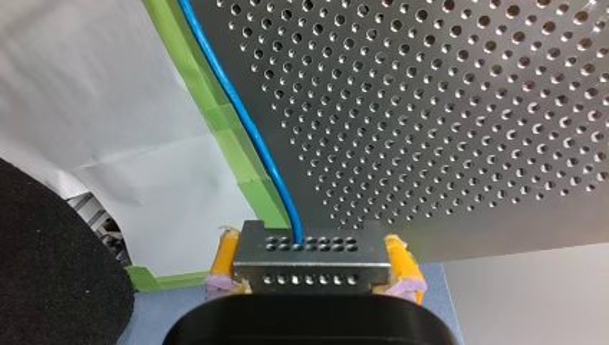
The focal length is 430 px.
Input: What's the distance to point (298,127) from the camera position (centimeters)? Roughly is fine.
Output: 42
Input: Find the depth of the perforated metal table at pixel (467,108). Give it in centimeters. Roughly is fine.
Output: 36
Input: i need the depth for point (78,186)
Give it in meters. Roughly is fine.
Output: 0.61
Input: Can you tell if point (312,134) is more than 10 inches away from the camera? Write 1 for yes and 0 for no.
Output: 1
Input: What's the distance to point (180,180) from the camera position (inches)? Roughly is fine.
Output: 20
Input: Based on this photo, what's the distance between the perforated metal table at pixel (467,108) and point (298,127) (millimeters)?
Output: 155
